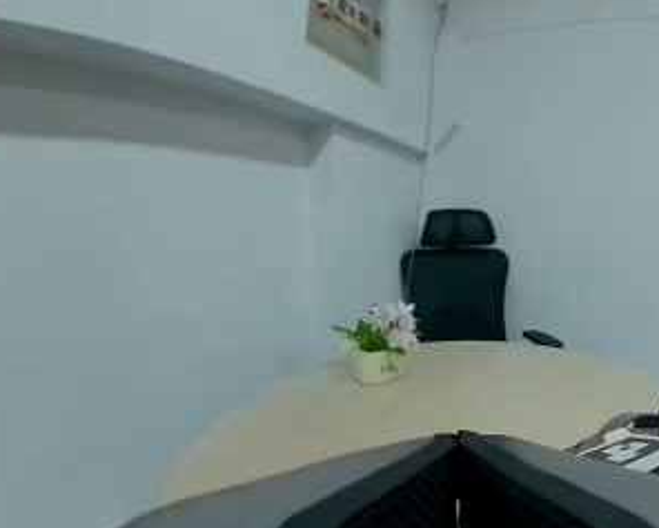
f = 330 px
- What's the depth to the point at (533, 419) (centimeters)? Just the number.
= 49.8
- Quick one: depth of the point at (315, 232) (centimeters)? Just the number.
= 125.3
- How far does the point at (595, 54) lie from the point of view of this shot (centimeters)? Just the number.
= 107.4
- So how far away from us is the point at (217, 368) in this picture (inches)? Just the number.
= 39.0
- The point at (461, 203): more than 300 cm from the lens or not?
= no
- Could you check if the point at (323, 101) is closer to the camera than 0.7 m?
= no
